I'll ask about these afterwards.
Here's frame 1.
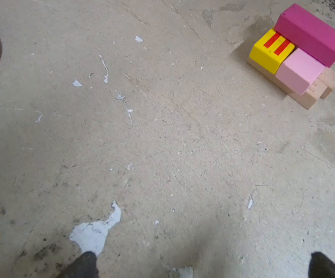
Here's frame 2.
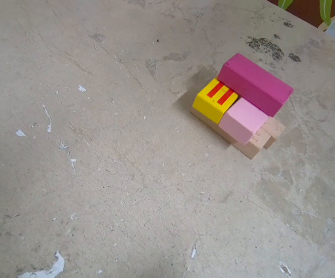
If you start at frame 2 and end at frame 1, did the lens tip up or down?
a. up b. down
b
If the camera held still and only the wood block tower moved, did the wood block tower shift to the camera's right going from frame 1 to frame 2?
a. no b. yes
a
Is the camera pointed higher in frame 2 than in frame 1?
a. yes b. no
a
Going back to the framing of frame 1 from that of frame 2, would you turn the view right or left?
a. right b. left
b
